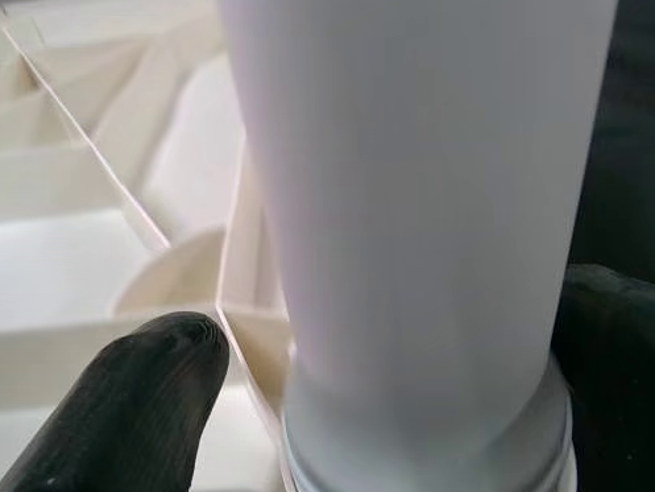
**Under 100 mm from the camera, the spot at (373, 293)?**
Yep.

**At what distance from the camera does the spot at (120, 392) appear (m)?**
0.065 m.

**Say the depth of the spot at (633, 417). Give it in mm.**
68 mm.

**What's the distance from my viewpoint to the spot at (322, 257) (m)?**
0.061 m.

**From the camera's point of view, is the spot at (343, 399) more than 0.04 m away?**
Yep.

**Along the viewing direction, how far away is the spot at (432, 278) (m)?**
0.058 m.

